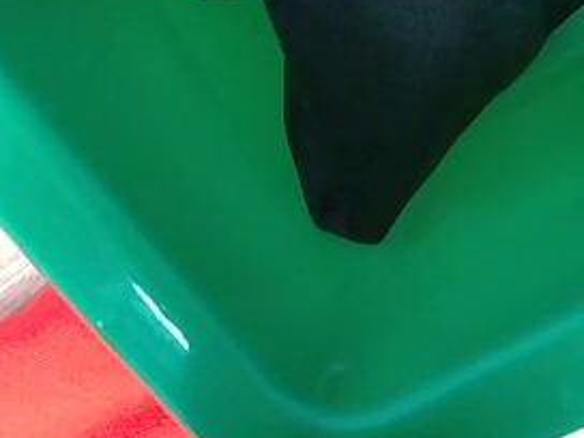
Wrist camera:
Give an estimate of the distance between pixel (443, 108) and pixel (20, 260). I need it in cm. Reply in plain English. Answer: The distance of pixel (443, 108) from pixel (20, 260) is about 9.6 cm.
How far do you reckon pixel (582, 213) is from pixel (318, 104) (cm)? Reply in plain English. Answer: Pixel (318, 104) lies at a distance from pixel (582, 213) of about 2.9 cm.
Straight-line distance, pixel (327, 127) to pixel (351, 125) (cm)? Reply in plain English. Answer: In the real scene, pixel (327, 127) and pixel (351, 125) are separated by 0.3 cm, point to point.
